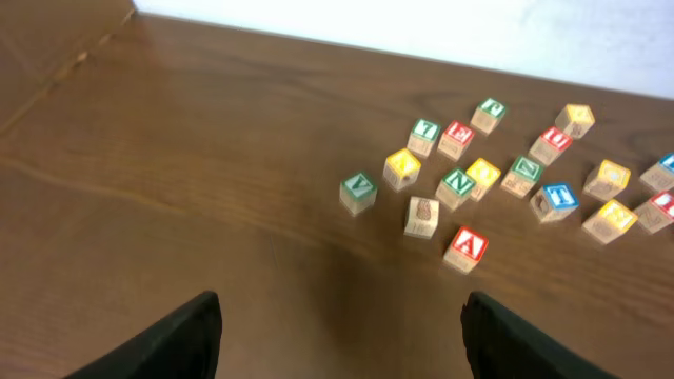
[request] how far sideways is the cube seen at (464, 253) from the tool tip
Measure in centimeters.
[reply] Right by 12.3 cm
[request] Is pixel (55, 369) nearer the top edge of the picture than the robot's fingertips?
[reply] No
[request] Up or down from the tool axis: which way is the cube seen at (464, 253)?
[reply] Down
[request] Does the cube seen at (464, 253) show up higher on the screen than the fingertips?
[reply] Yes
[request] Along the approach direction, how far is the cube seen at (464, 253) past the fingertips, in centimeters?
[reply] 20.0 cm
